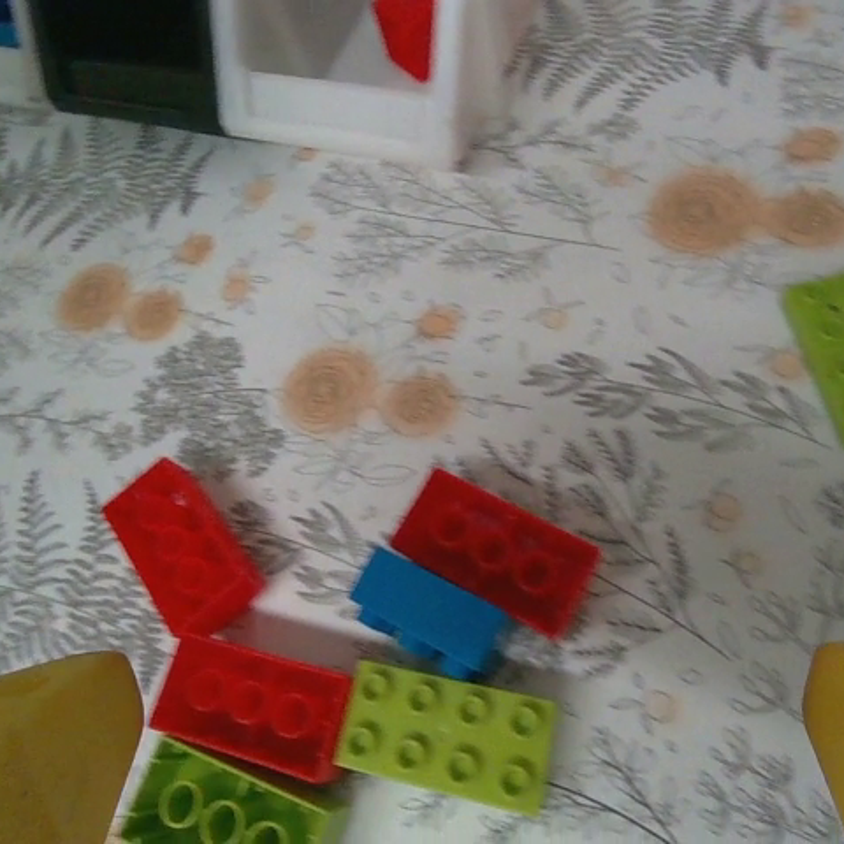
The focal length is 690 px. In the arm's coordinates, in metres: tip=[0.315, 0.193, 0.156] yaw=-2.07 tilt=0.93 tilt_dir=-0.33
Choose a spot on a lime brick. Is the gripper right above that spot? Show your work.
Lime brick: pixel (445, 734)
Going straight down, the gripper lands at: (564, 730)
Gap right in the picture ≈ -0.034 m
Gap up in the picture ≈ -0.001 m
Picture right, in the arm's axes = (cos(yaw), sin(yaw)) = (cos(-2.07), sin(-2.07)) = (-0.479, -0.878)
Picture up, in the arm's axes = (-sin(yaw), cos(yaw)) = (0.878, -0.479)
Move = gap right × picture right + gap up × picture up = -0.034 × (-0.479, -0.878) + (-0.001) × (0.878, -0.479) = (0.015, 0.030) m
New position = tip + move = (0.315, 0.193) + (0.015, 0.030) = (0.330, 0.223) m
Distance to move = √(0.015² + 0.030²) = 0.034 m
Lined up (within 0.02 m)? 0.034 ≥ 0.02, so no
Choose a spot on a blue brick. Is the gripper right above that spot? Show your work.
Blue brick: pixel (428, 612)
Going straight down, the gripper lands at: (564, 730)
Gap right in the picture ≈ -0.036 m
Gap up in the picture ≈ 0.033 m
Picture right, in the arm's axes = (cos(yaw), sin(yaw)) = (cos(-2.07), sin(-2.07)) = (-0.479, -0.878)
Picture up, in the arm's axes = (-sin(yaw), cos(yaw)) = (0.878, -0.479)
Move = gap right × picture right + gap up × picture up = -0.036 × (-0.479, -0.878) + 0.033 × (0.878, -0.479) = (0.046, 0.016) m
New position = tip + move = (0.315, 0.193) + (0.046, 0.016) = (0.361, 0.209) m
Distance to move = √(0.046² + 0.016²) = 0.049 m
Lined up (within 0.02 m)? 0.049 ≥ 0.02, so no
